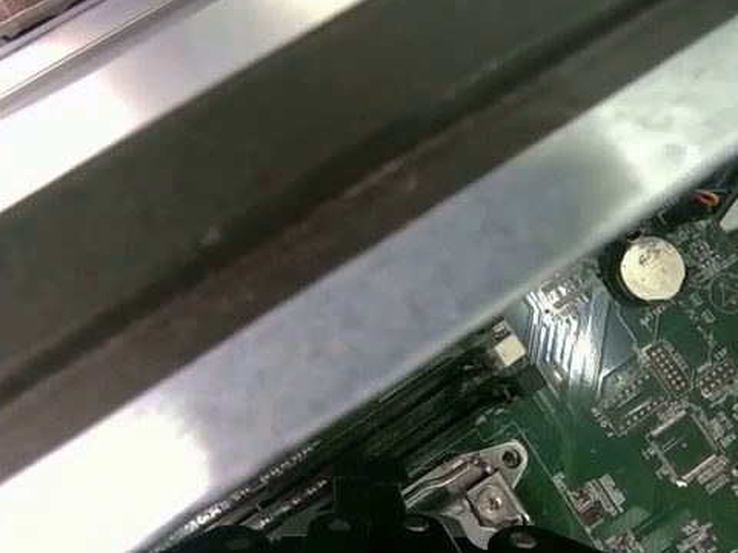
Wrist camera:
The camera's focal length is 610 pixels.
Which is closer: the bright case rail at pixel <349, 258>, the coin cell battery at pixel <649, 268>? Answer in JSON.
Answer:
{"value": "bright case rail"}
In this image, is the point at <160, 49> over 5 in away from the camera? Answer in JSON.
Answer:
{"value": true}
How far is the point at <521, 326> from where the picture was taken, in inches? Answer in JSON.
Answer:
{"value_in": 7.4}
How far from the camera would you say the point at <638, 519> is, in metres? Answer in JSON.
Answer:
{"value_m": 0.185}
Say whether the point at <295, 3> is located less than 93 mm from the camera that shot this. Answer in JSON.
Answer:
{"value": false}
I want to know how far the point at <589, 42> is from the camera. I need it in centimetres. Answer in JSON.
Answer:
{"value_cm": 3.5}
